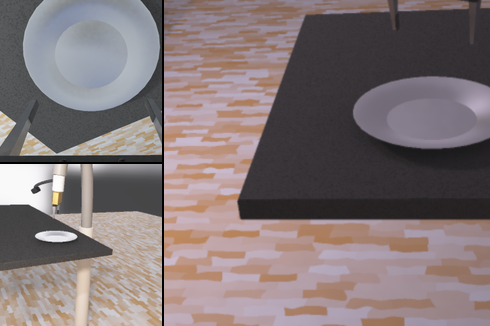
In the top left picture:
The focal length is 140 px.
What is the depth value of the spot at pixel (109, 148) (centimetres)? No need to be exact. Maybe 155 cm.
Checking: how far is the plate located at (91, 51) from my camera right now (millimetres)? It's about 234 mm away.
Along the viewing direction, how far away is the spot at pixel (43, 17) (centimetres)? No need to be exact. Depth: 20 cm.
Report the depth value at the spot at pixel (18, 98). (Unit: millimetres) The spot at pixel (18, 98) sits about 298 mm away.
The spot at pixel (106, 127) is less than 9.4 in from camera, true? no
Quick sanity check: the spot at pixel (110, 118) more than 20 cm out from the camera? yes
